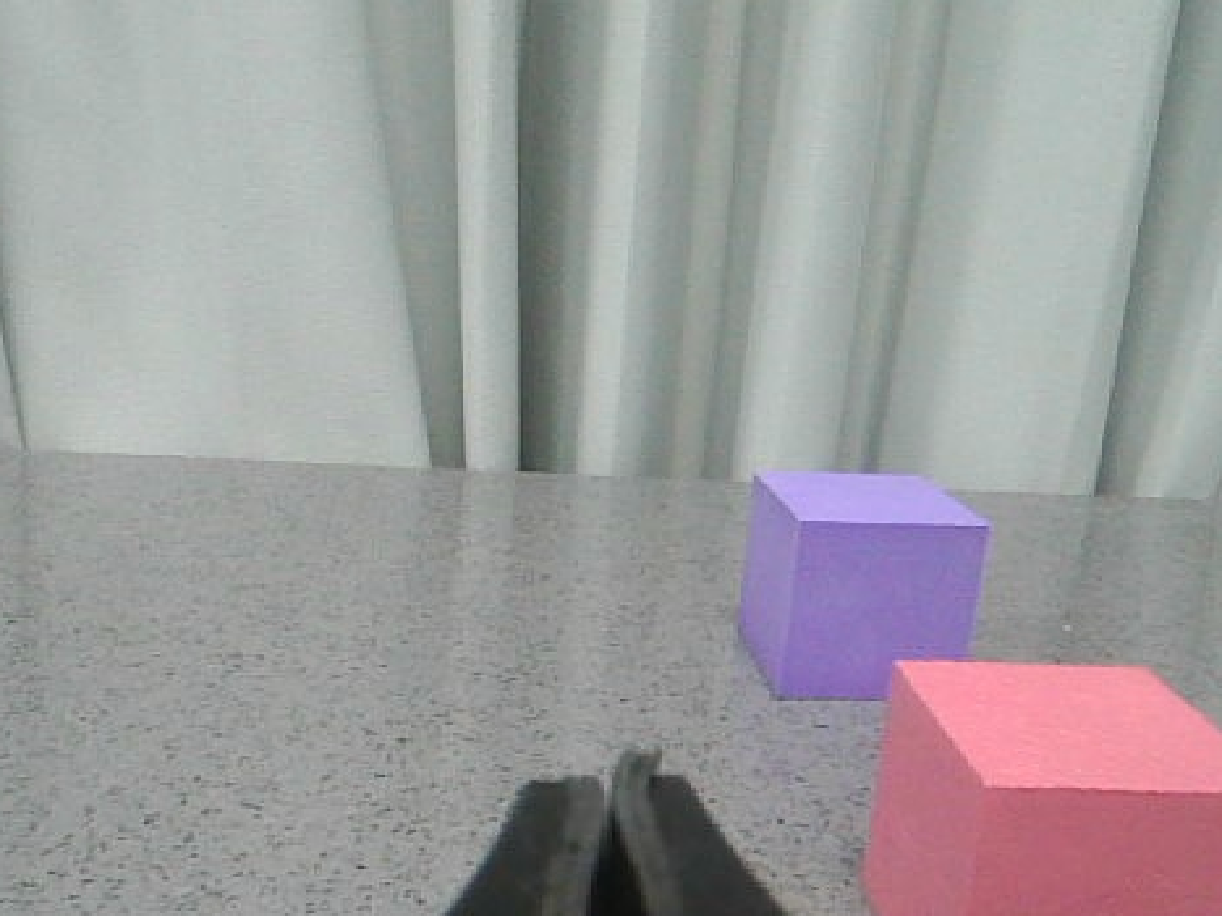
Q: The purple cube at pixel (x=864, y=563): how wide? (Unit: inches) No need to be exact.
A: 3
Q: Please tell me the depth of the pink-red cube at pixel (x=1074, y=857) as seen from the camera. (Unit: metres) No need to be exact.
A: 0.24
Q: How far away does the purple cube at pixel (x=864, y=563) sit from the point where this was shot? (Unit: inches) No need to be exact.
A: 15
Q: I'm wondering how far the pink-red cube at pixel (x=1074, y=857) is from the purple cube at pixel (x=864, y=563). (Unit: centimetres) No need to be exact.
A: 16
